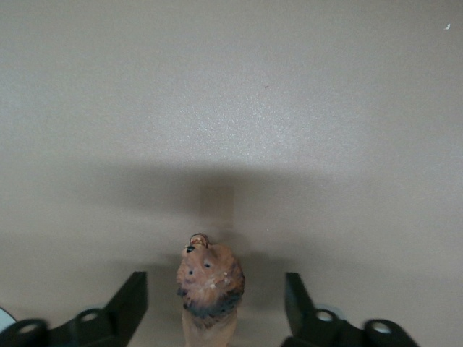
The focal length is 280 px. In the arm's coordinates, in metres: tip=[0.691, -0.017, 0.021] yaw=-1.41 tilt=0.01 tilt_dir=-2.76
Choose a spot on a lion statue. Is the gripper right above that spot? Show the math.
Lion statue: pixel (210, 280)
Spot straight below the gripper: (216, 282)
Gap right in the image: about 0.000 m
Gap up in the image: about 0.019 m
Image right, in the arm's axes = (cos(yaw), sin(yaw)) = (cos(-1.41), sin(-1.41)) = (0.160, -0.987)
Image up, in the arm's axes = (-sin(yaw), cos(yaw)) = (0.987, 0.160)
Move = gap right * image right + gap up * image up = 0.000 * (0.160, -0.987) + 0.019 * (0.987, 0.160) = (0.019, 0.003) m
New position = tip + move = (0.691, -0.017) + (0.019, 0.003) = (0.710, -0.014) m
Length of the move = sqrt(0.019^2 + 0.003^2) = 0.019 m
Lined up (within 0.02 m)? 0.019 < 0.02, so yes
